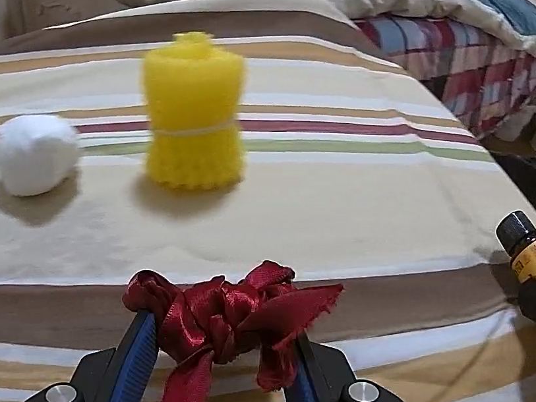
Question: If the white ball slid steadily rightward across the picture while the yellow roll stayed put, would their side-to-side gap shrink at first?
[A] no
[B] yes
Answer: B

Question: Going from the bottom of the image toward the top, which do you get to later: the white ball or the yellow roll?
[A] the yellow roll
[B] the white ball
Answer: A

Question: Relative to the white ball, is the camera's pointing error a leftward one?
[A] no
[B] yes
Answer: A

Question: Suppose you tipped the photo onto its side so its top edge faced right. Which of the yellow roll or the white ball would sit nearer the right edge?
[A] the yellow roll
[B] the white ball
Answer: A

